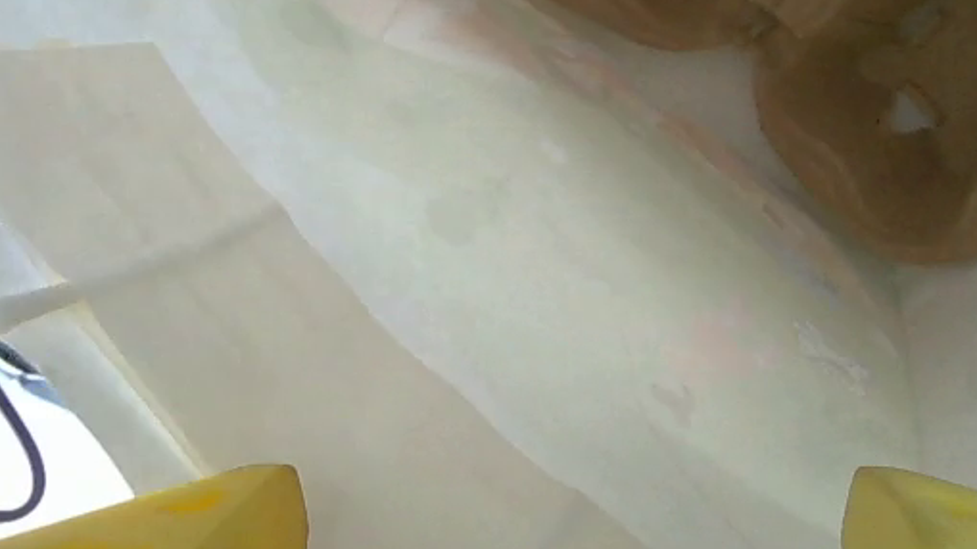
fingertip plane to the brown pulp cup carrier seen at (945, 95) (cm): 19.0
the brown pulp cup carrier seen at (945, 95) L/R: right
